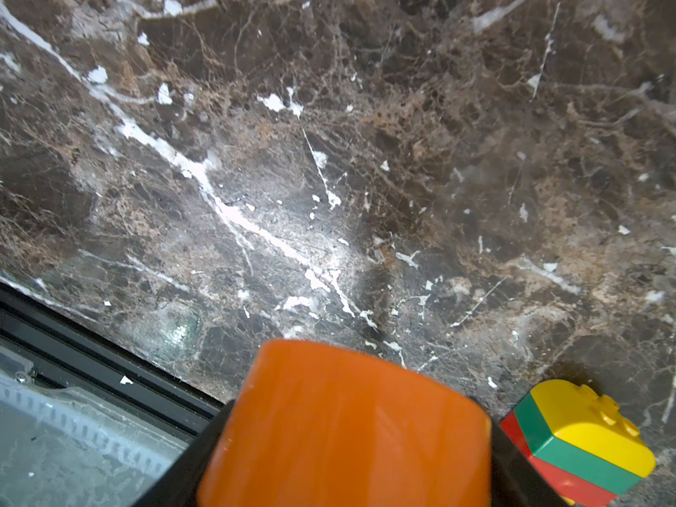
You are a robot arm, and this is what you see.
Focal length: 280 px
Give me the depth of pixel 647,192. No need to be exact. Tell me briefly.

0.14 m or so.

Distance of the orange half-round lego dome at 342,425 from the lens? No need to be exact. Tell me briefly.

Roughly 0.05 m from the viewpoint.

Looking at this photo, is pixel 516,111 farther from the camera than pixel 170,315?

nope

Report the depth value at pixel 61,51. No need to be exact. Answer in a sentence.

I'd estimate 0.16 m.

Is it the case that pixel 71,366 lies farther from the camera than pixel 624,375?

yep

Check whether the distance from the camera to pixel 370,161 is below 0.09 m.

nope

